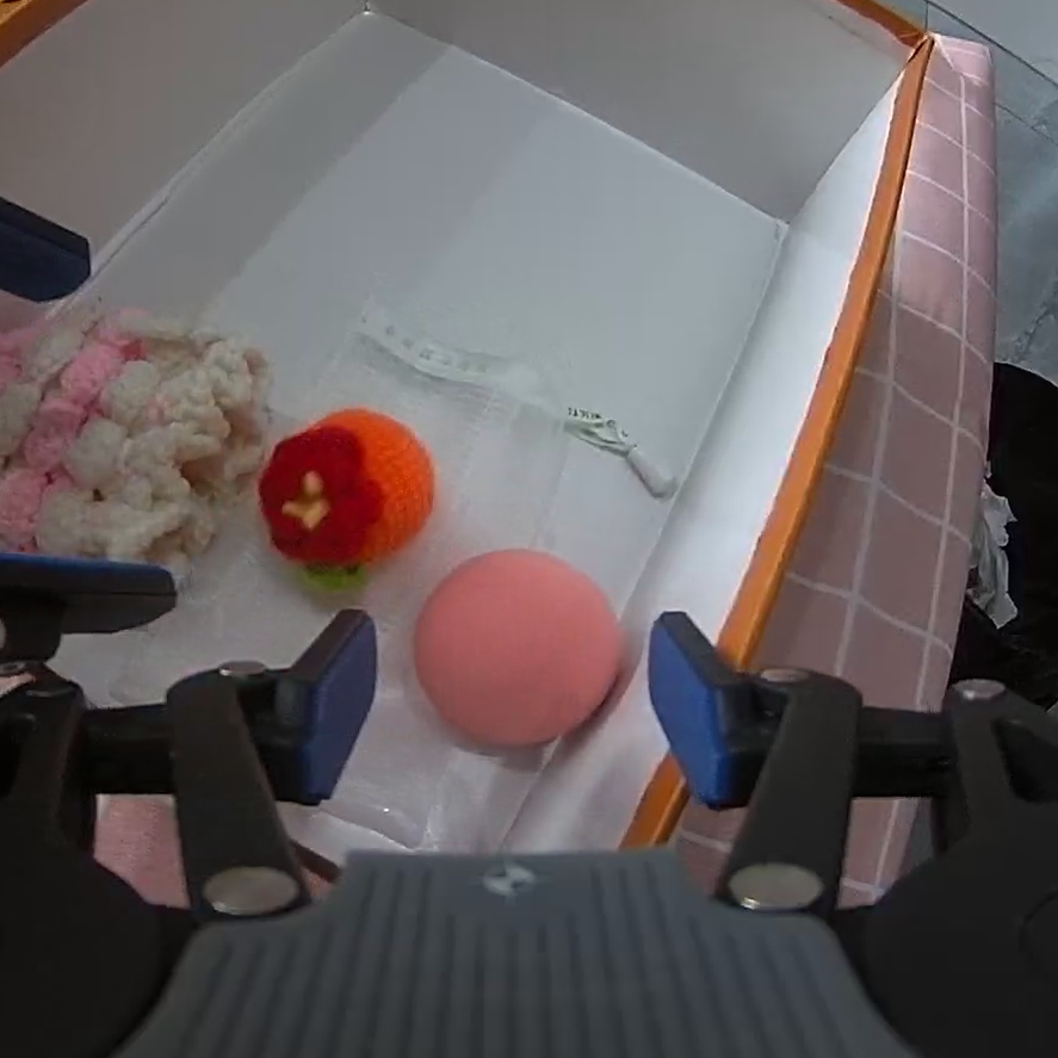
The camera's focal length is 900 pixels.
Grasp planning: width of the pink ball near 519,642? 5.4 centimetres
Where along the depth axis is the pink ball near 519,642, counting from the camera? 22.8 centimetres
